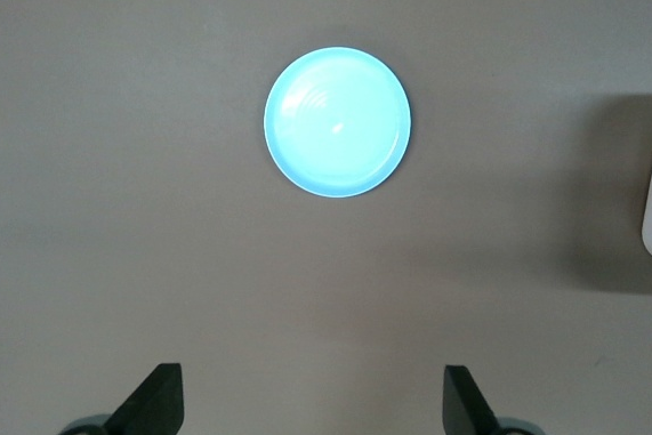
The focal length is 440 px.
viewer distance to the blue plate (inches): 22.2
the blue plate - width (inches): 7.2
